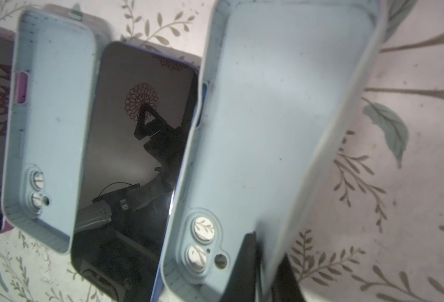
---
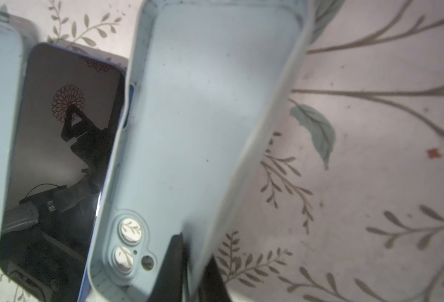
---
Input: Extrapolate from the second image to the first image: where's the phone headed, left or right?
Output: right
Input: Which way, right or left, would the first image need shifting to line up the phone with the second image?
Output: left
